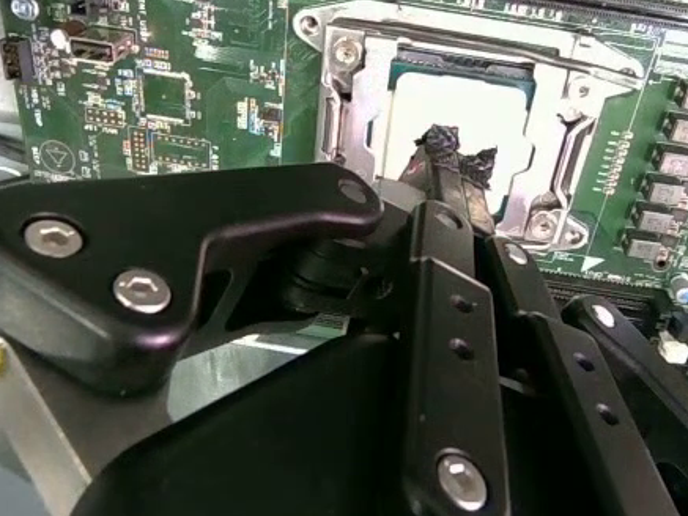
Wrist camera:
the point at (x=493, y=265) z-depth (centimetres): 11.7
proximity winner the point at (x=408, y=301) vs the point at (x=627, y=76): point at (x=408, y=301)
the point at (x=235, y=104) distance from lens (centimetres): 19.9
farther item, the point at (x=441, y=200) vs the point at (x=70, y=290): point at (x=441, y=200)
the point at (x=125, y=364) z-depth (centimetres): 7.1
